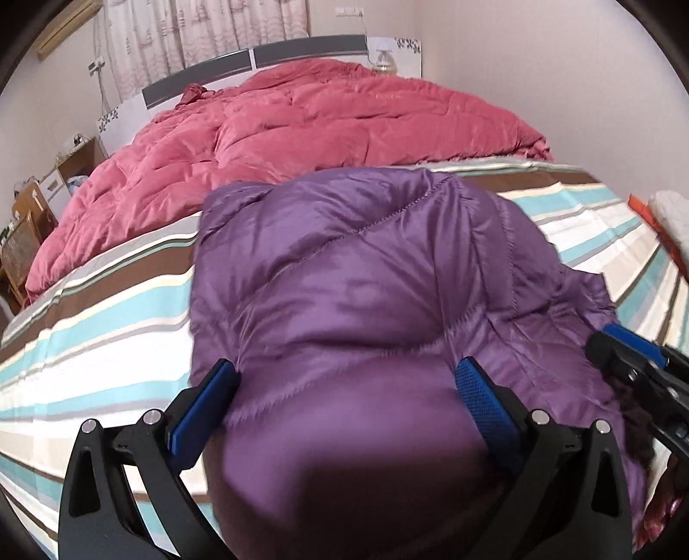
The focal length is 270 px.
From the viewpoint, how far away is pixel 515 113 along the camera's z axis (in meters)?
1.059

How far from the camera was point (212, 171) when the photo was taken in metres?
0.521

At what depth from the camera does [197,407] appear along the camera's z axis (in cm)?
7.1

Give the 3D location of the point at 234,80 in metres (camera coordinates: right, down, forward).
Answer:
(-0.821, -1.538, 1.374)

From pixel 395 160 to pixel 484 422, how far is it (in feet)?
1.822

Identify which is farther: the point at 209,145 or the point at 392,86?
the point at 392,86

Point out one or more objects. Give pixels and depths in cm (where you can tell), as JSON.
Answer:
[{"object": "striped bed sheet", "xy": [108, 345]}, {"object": "rumpled pink quilt", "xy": [323, 121], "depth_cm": 59.8}, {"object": "grey headboard", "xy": [259, 60]}, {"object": "purple puffer jacket", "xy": [366, 280]}]

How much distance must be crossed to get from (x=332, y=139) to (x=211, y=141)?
34.5 cm

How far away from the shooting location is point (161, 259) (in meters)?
0.254

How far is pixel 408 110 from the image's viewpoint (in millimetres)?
682

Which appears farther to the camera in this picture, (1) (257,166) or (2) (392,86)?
(2) (392,86)

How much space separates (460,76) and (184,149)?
6.220 ft

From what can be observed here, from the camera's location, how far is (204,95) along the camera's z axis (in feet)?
4.074

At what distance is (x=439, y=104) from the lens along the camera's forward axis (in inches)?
28.92

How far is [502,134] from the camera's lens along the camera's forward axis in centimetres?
57.2

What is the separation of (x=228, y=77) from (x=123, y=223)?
5.752 ft

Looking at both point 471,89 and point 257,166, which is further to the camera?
point 471,89

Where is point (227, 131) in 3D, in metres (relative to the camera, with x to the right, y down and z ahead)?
(-0.330, -0.441, 0.596)
